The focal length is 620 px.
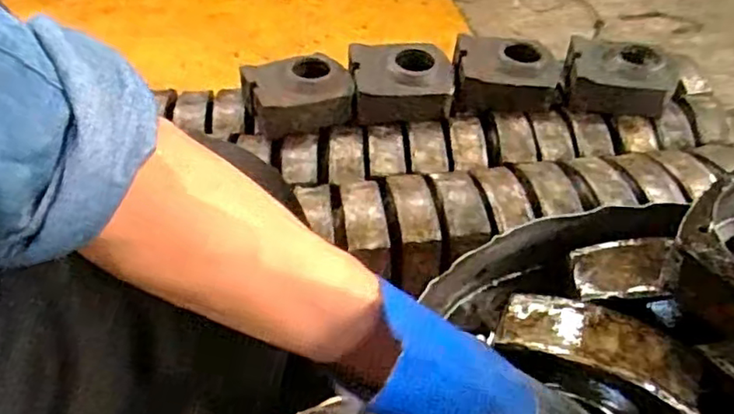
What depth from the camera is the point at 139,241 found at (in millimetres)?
352

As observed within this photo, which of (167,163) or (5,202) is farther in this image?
(167,163)

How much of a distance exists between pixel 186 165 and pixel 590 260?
0.385m

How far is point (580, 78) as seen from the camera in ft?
3.845

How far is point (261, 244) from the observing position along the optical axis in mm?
357

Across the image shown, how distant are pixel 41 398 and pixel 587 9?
2022 millimetres

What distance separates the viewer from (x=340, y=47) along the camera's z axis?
1.845 metres

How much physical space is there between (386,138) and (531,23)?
1101 millimetres

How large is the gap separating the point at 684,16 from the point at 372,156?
4.441 feet

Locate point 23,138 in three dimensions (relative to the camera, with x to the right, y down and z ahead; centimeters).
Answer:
(-15.7, -3.2, 28.3)

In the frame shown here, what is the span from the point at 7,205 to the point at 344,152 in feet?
2.746

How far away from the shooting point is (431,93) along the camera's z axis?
3.725 feet

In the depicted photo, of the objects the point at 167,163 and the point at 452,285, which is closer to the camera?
the point at 167,163

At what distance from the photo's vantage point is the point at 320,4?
2086mm

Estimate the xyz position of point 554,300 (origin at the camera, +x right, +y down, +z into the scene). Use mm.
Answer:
(162, 81, 535)

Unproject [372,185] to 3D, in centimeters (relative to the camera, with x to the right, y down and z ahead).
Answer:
(1.0, -3.5, 102.5)

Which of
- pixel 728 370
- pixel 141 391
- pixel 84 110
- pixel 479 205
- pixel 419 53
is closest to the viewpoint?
pixel 84 110

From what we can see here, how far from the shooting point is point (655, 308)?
0.534m

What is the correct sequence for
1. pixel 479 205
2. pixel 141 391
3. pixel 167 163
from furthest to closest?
pixel 479 205
pixel 141 391
pixel 167 163

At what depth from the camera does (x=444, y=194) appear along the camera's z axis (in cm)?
100.8

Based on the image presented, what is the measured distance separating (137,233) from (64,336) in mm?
108

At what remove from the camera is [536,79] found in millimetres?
1158

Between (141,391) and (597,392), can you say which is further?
(597,392)
